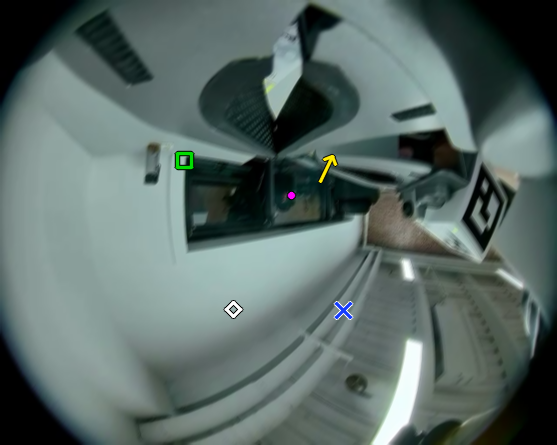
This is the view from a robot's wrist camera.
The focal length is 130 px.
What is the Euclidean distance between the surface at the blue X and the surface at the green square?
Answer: Measured in 3D, the distance from the surface at the blue X to the surface at the green square is 2275 millimetres.
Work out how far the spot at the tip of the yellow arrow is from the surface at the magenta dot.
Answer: The direct distance between the spot at the tip of the yellow arrow and the surface at the magenta dot works out to 1945 millimetres.
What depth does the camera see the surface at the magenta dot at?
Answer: From the lens, the surface at the magenta dot is about 2012 millimetres away.
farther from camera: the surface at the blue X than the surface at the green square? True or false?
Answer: True.
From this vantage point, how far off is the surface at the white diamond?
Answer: The z-distance from the camera to the surface at the white diamond is 1005 millimetres.
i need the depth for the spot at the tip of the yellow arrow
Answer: The spot at the tip of the yellow arrow lies at roughly 107 millimetres from the camera.
